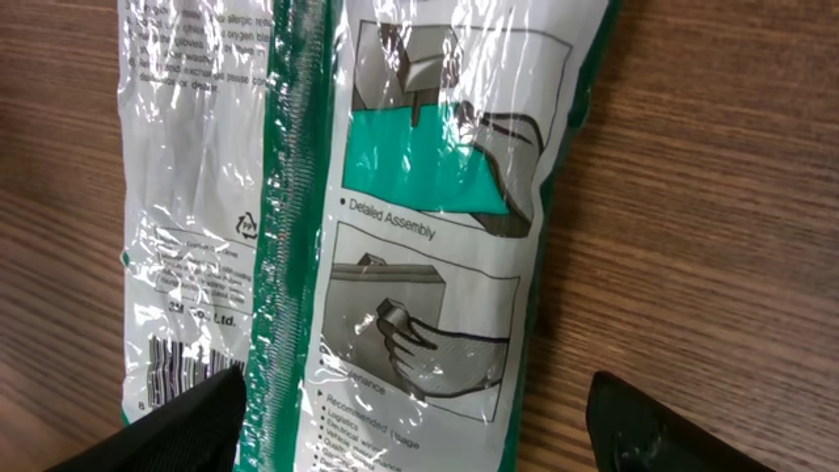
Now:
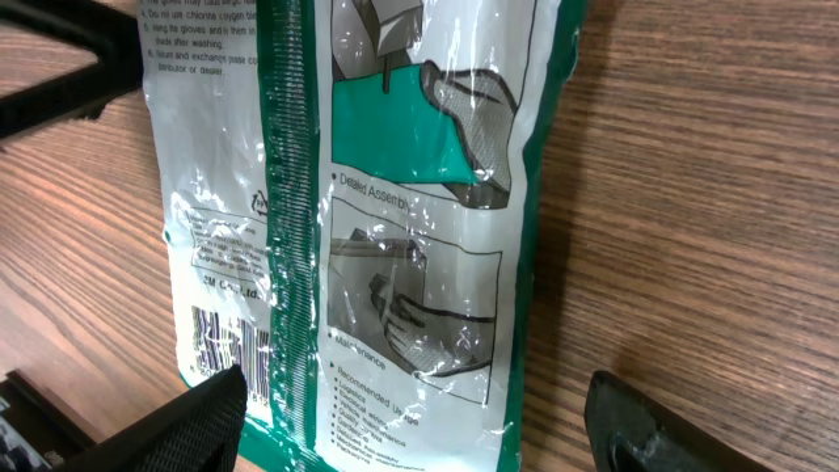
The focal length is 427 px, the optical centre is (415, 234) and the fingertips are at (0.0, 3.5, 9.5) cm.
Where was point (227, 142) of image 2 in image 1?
[215, 162]
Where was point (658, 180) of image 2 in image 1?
[662, 216]
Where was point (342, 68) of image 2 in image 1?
[364, 99]
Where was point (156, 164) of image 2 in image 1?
[120, 183]
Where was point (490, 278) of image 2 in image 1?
[508, 301]
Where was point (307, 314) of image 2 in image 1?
[295, 340]
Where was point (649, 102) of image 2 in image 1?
[656, 151]
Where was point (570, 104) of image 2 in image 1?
[585, 147]
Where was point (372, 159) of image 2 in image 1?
[392, 187]
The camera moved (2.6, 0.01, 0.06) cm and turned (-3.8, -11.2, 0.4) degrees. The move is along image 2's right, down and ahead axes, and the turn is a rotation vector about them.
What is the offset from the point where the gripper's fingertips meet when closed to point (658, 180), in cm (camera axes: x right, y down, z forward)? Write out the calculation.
Match in image 1: (662, 216)
Lens distortion: small
Without the rotation = (662, 216) rotated by (3.8, 11.2, -0.4) degrees = (791, 180)
Disparity in x = 791 - 658 = 133 px
Pixels from centre = 791 - 415 = 376 px
Depth = (focal length · move right - pixels from centre · move ahead) / disparity = (427 · 2.6 - 376 · 0.06) / 133 = (1110.2 - 22.56) / 133 = 1087.64 / 133 = 8.2 cm
Right of the camera = (x - centre x) · depth / focal length = (658 - 415) · 8.2 / 427 = 4.7 cm
Down from the camera = (y - centre y) · depth / focal length = (180 - 234) · 8.2 / 427 = -1.0 cm
Offset = (right, down, depth) - fingertips = (4.7, -1.0, 8.2) - (0.0, 3.5, 9.5) = (4.7, -4.5, -1.3) cm
Between the fingers? no
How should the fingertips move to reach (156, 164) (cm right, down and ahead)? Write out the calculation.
Match in image 1: (120, 183)
Lens distortion: small
Without the rotation = (120, 183) rotated by (3.8, 11.2, -0.4) degrees = (227, 162)
Disparity in x = 227 - 156 = 71 px
Pixels from centre = 227 - 415 = -188 px
Depth = (focal length · move right - pixels from centre · move ahead) / disparity = (427 · 2.6 - (-188) · 0.06) / 71 = (1110.2 - (-11.28)) / 71 = 1121.48 / 71 = 15.8 cm
Right of the camera = (x - centre x) · depth / focal length = (156 - 415) · 15.8 / 427 = -9.6 cm
Down from the camera = (y - centre y) · depth / focal length = (164 - 234) · 15.8 / 427 = -2.6 cm
Offset = (right, down, depth) - fingertips = (-9.6, -2.6, 15.8) - (0.0, 3.5, 9.5) = (-9.6, -6.1, 6.3) cm
Between the fingers? no
